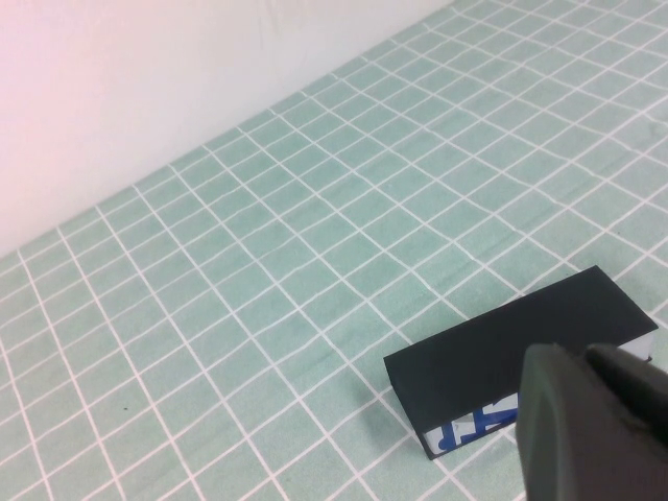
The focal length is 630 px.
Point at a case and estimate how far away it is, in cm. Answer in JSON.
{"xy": [511, 338], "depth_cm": 41.5}
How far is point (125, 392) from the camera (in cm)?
50.5
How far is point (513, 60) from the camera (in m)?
0.708
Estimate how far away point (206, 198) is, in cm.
65.9
